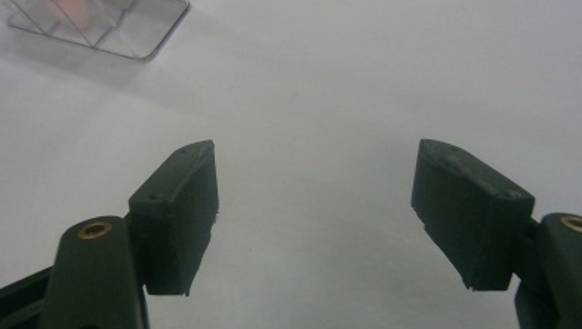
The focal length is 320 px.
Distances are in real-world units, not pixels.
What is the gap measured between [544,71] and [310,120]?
0.427 feet

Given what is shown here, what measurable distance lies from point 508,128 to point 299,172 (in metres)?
0.107

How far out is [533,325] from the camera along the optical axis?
6.1cm

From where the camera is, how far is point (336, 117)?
0.560 ft

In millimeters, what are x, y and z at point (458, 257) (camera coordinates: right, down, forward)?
(41, 23, 79)

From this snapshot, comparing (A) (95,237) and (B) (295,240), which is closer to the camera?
(A) (95,237)

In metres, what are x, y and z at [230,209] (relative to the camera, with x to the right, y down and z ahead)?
(-0.029, 0.021, 0.152)

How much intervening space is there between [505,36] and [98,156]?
0.240 m

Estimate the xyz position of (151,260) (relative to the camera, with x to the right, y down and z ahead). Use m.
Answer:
(-0.031, 0.022, 0.073)

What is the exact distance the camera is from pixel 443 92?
0.565 feet

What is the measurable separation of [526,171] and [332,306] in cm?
10.9

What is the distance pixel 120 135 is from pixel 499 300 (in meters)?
0.196

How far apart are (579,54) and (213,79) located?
0.205 meters

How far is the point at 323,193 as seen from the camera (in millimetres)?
152

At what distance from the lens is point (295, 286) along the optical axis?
135 mm

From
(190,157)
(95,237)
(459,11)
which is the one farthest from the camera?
(459,11)

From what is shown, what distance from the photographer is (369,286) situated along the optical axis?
132 millimetres

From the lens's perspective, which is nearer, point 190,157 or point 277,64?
point 190,157

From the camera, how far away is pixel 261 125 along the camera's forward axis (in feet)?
0.565

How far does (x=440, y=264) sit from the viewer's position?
133 mm

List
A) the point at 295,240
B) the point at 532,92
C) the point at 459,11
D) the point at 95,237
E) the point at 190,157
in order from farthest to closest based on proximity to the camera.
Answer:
the point at 459,11 → the point at 532,92 → the point at 295,240 → the point at 190,157 → the point at 95,237

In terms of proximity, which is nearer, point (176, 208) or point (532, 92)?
point (176, 208)

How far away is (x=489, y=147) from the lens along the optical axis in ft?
0.510
